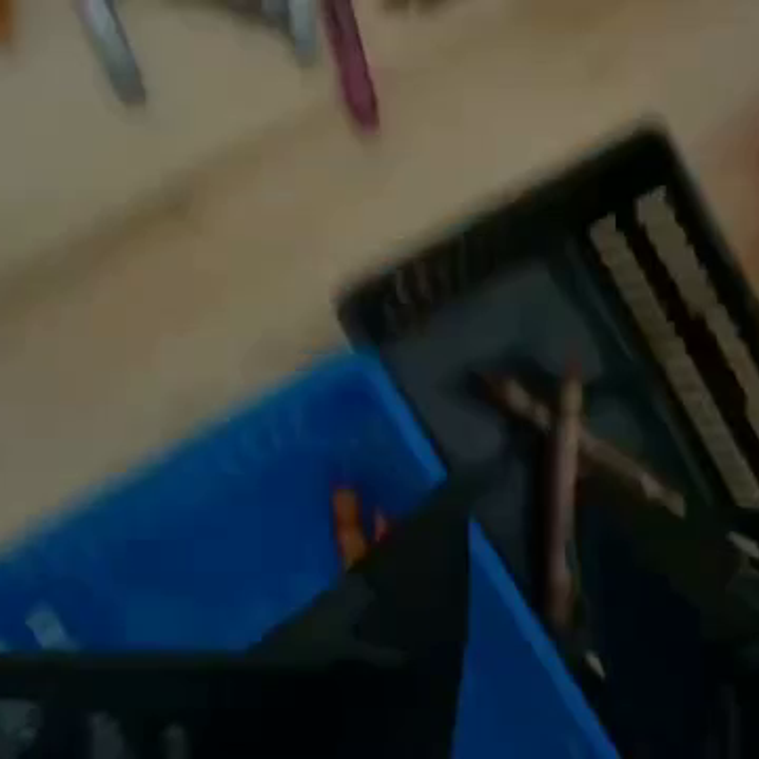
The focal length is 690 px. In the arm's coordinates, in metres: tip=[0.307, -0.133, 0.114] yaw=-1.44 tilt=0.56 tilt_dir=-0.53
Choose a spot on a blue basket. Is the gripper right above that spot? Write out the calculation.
Blue basket: pixel (190, 557)
Where the gripper would land: (386, 478)
Offset right in the picture ≈ -0.054 m
Offset up in the picture ≈ -0.024 m
Picture right, in the arm's axes = (cos(yaw), sin(yaw)) = (cos(-1.44), sin(-1.44)) = (0.130, -0.991)
Picture up, in the arm's axes = (-sin(yaw), cos(yaw)) = (0.991, 0.130)
Move = offset right × picture right + offset up × picture up = -0.054 × (0.130, -0.991) + (-0.024) × (0.991, 0.130) = (-0.031, 0.050) m
Target = tip + move = (0.307, -0.133) + (-0.031, 0.050) = (0.276, -0.083) m
Length of the move = √((-0.031)² + 0.050²) = 0.059 m
Lined up (within 0.02 m)? 0.059 ≥ 0.02, so no
